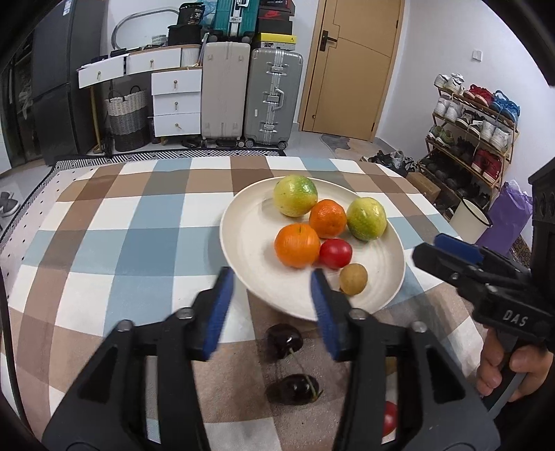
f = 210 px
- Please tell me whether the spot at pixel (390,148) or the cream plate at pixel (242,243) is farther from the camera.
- The spot at pixel (390,148), I'd say.
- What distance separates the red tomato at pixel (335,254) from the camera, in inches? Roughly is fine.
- 9 inches or so.
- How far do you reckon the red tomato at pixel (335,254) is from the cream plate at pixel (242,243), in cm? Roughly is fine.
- Straight line: 11 centimetres.
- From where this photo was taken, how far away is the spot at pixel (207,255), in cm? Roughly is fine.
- The depth is 25 centimetres.
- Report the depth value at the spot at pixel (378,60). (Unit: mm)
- About 1910 millimetres from the camera.
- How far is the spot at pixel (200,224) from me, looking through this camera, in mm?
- 286 millimetres, roughly.
